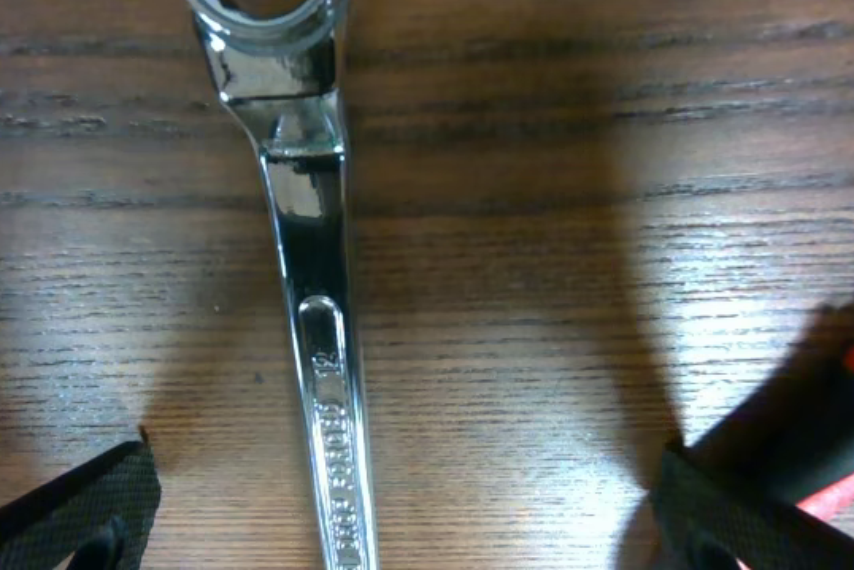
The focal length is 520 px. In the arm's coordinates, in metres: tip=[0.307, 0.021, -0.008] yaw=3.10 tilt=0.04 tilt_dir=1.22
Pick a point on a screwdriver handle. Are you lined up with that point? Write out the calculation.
Screwdriver handle: pixel (846, 437)
Going straight down, the gripper lands at: (402, 460)
Error right in the image ≈ 0.069 m
Error up in the image ≈ 0.017 m
Image right, in the arm's axes = (cos(yaw), sin(yaw)) = (cos(3.10), sin(3.10)) = (-0.999, 0.042)
Image up, in the arm's axes = (-sin(yaw), cos(yaw)) = (-0.042, -0.999)
Move = error right × image right + error up × image up = 0.069 × (-0.999, 0.042) + 0.017 × (-0.042, -0.999) = (-0.070, -0.014) m
Target = tip + move = (0.307, 0.021) + (-0.070, -0.014) = (0.237, 0.007) m
Length of the move = √((-0.070)² + (-0.014)²) = 0.071 m
Lined up (within 0.02 m)? 0.071 ≥ 0.02, so no
